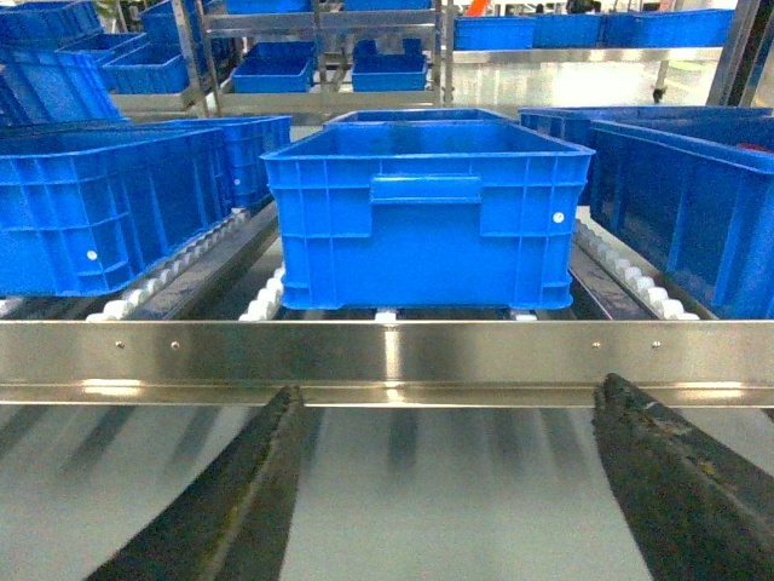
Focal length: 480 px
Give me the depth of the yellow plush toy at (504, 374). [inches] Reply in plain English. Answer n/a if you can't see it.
n/a
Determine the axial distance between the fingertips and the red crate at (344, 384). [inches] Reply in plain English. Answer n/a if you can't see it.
n/a
Locate a single crate and estimate the distance from the camera (inches). Answer n/a if you can't see it.
(423, 212), 18.2 in
